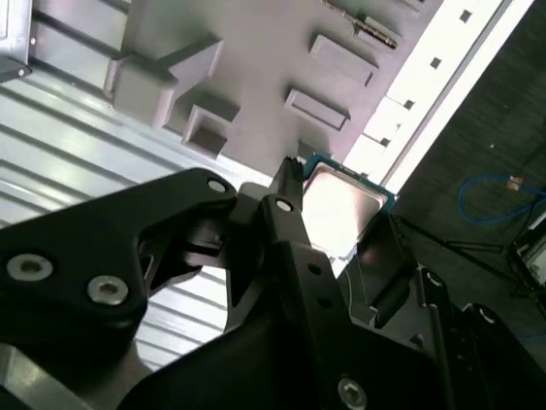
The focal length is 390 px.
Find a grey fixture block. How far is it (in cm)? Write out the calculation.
Pixel: (326, 51)
Endpoints: (313, 44), (371, 77)
Span in the image = √((371 - 313)² + (77 - 44)²) = 67 px
Real span ≈ 5.4 cm
Depth = focal length × real span / span in the image = 390 × 5.4 / 67 = 31.4 cm
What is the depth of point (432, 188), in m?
1.318
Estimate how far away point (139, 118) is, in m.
0.212
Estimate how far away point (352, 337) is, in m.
0.075
